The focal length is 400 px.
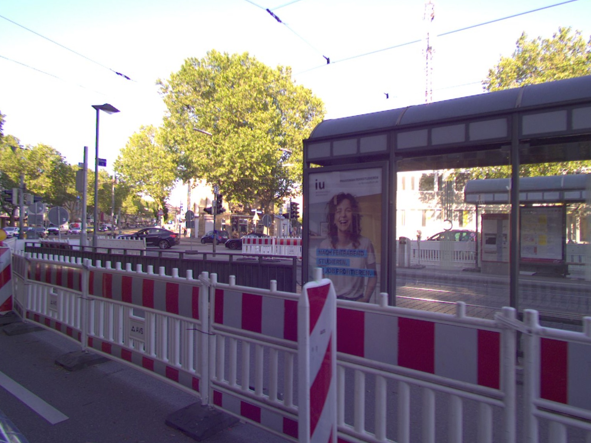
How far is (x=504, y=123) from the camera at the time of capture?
4085mm

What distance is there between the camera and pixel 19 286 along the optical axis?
6196mm

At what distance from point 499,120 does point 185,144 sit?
42436mm

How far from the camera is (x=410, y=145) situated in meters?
4.71

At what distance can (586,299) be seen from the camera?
8837mm

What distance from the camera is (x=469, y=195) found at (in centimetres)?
1238

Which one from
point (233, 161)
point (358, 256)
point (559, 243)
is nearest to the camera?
point (358, 256)

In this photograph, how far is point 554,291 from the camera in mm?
10001

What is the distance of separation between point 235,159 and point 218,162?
1.72 meters

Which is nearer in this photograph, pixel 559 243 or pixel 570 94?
pixel 570 94

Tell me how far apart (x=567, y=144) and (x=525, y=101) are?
1.56 meters

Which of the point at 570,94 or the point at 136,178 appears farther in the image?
the point at 136,178

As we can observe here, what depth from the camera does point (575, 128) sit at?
12.2ft

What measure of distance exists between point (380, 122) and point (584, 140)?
2649mm

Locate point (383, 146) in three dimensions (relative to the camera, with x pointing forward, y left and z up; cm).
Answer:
(495, -111, 92)

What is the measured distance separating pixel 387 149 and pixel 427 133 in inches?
21.2

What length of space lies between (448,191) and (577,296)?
7.29 meters

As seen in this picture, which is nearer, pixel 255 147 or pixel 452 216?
pixel 452 216

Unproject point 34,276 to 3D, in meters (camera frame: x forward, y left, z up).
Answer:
(5.56, 3.58, -0.74)

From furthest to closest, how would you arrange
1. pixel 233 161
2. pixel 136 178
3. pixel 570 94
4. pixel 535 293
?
1. pixel 136 178
2. pixel 233 161
3. pixel 535 293
4. pixel 570 94

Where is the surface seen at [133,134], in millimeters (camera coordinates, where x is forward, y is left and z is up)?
(70277, 28376, 14799)

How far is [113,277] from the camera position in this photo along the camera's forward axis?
9.20 metres

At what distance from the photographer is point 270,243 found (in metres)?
17.6
